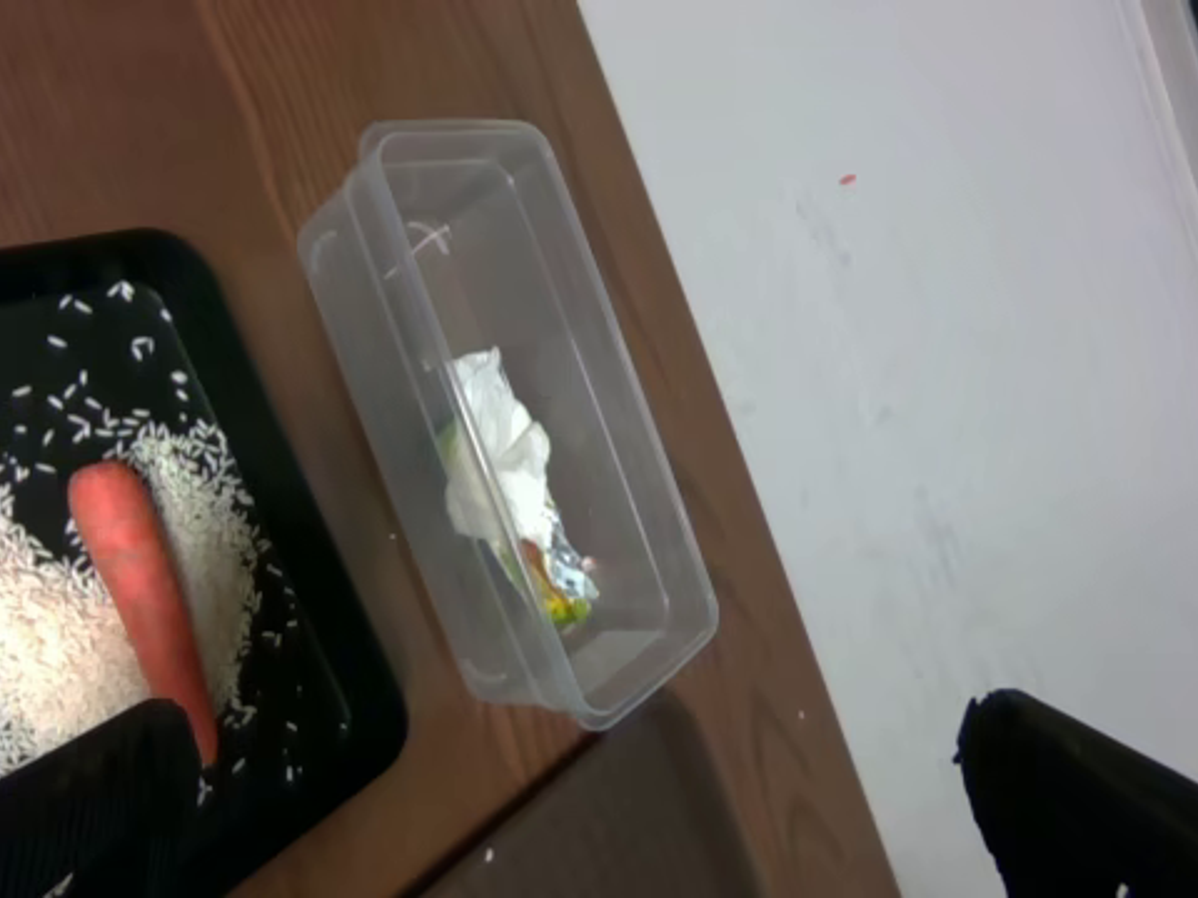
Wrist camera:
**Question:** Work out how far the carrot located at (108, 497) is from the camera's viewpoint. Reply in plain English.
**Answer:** The camera depth at the carrot located at (108, 497) is 13.2 inches.

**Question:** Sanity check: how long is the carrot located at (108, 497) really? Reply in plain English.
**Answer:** The longest measurement of the carrot located at (108, 497) is around 5.2 inches.

